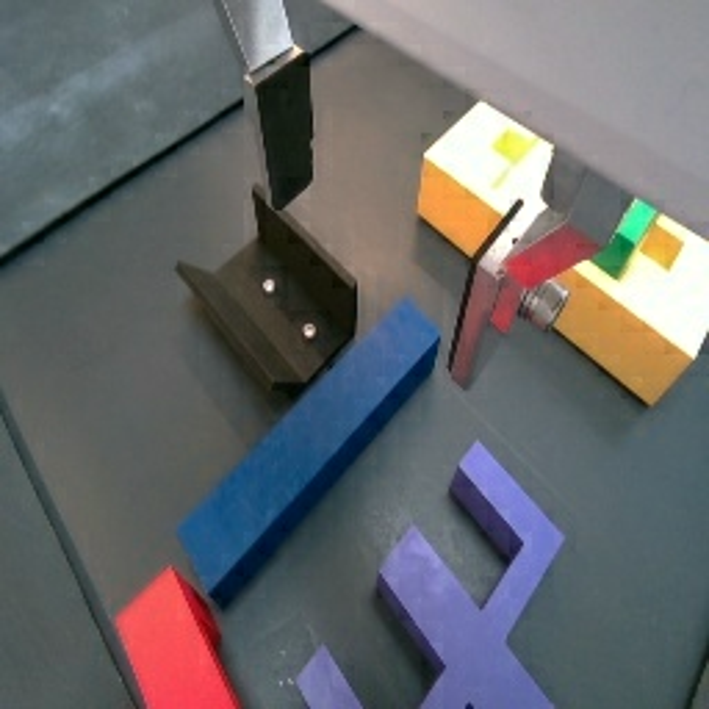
The blue bar at (x=314, y=450) is how far from the fixture at (x=272, y=292)? Measure in cm. Format: JSON Answer: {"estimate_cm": 13.1}
Quick check: how far is the spot at (x=54, y=643) from the spot at (x=159, y=366)? Measure in cm. Format: JSON Answer: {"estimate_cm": 15.5}
How distant is the spot at (x=220, y=112) from the spot at (x=402, y=145)? Measure in cm. Format: JSON Answer: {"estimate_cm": 20.7}
Please tell me the depth of the spot at (x=159, y=366) as seen from the camera. Measure in cm. Format: JSON Answer: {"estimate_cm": 34.6}
So which is further, the fixture at (x=272, y=292) or the blue bar at (x=314, y=450)? Format: JSON Answer: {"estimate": "fixture"}
the depth at the spot at (x=245, y=281)? Measure in cm. Format: JSON Answer: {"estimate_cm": 37.6}
